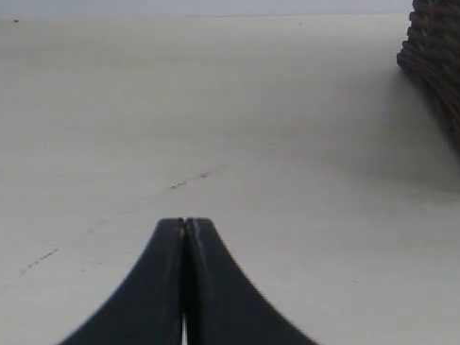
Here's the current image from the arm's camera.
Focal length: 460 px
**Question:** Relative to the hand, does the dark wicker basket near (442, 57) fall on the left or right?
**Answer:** Going by the photo, right.

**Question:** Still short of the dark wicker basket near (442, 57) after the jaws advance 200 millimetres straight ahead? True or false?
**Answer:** True

